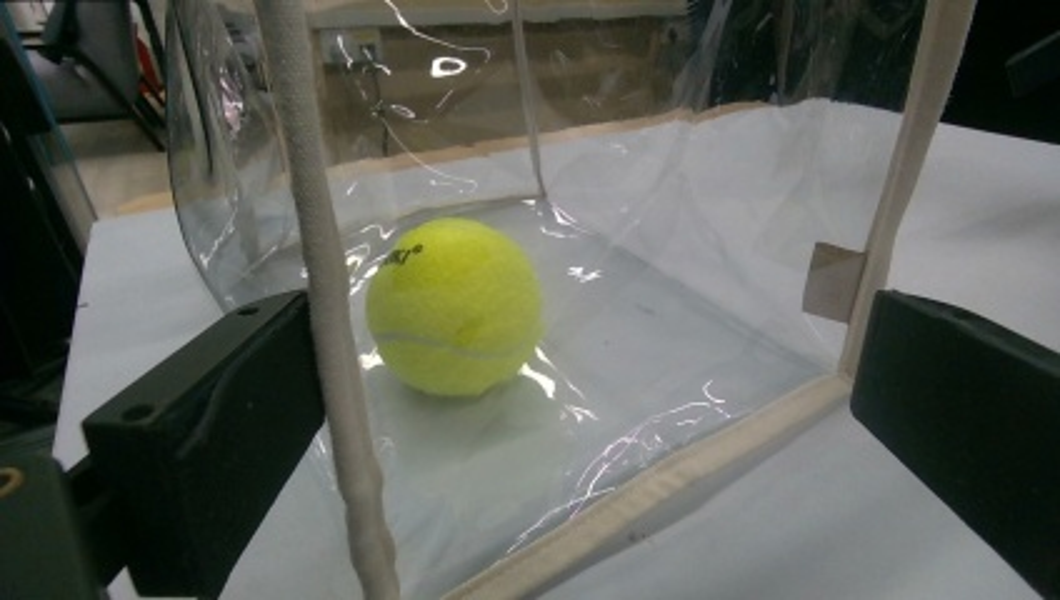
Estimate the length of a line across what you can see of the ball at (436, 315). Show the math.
True size ~ 6.5 cm
Edge pixels: (378, 345), (533, 268)
Apparent size = sqrt((533 - 378)**2 + (345 - 268)**2) = 173 px
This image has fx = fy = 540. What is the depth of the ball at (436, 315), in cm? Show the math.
Depth = focal length * true size / apparent size = 540 * 6.5 / 173 = 20.3 cm
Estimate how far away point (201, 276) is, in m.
0.297
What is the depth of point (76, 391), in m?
0.221
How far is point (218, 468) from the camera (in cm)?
6.2
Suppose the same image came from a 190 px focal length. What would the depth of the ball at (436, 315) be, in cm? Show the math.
Depth = focal length * true size / apparent size = 190 * 6.5 / 173 = 7.1 cm
